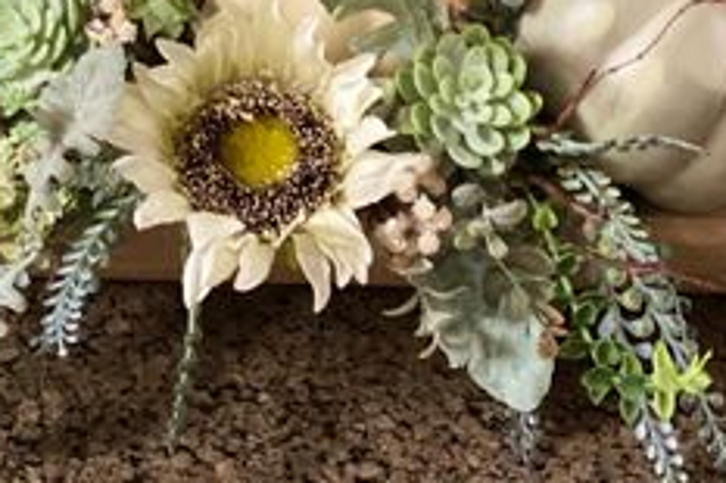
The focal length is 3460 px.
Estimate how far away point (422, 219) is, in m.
1.345
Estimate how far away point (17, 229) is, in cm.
137.7
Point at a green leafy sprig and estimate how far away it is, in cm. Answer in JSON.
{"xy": [640, 334], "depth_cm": 136.8}
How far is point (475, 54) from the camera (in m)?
1.362
